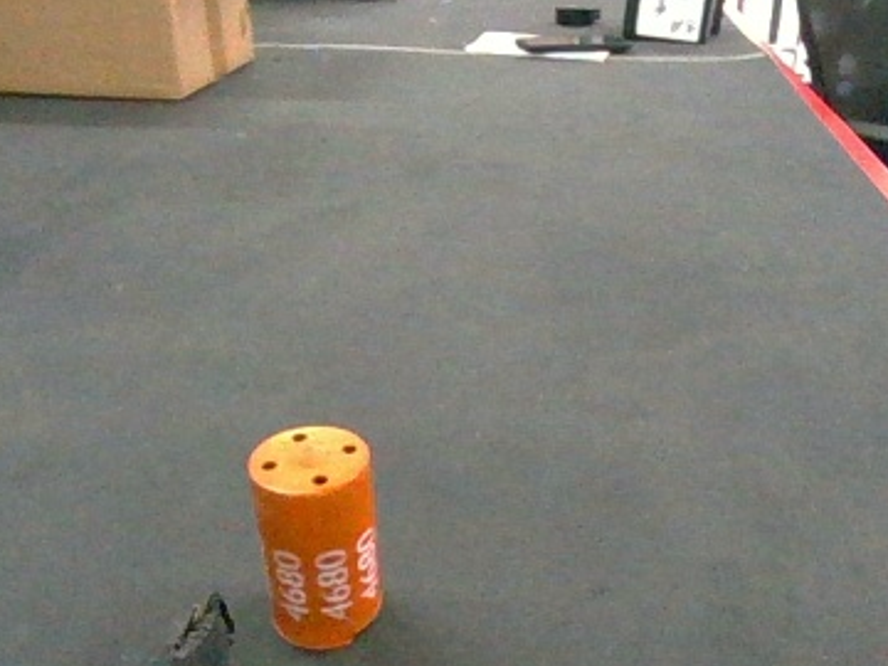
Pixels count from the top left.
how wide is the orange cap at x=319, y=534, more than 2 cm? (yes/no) Yes
